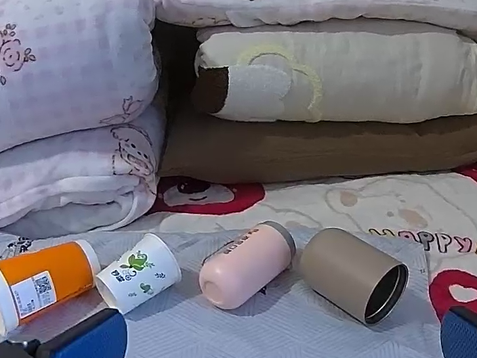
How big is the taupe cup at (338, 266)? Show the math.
Actual span ≈ 11.8 cm
Edges: (305, 246), (396, 301)
Span in pixels = √((396 - 305)² + (301 - 246)²) = 106 px
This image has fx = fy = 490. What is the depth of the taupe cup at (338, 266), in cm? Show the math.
Distance = focal length × actual span / span in pixels = 490 × 11.8 / 106 = 54.5 cm
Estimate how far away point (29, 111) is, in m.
0.569
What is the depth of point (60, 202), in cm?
62.8
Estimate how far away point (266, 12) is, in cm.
69.3
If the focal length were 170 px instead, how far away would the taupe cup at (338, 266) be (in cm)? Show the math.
Distance = focal length × actual span / span in pixels = 170 × 11.8 / 106 = 18.9 cm
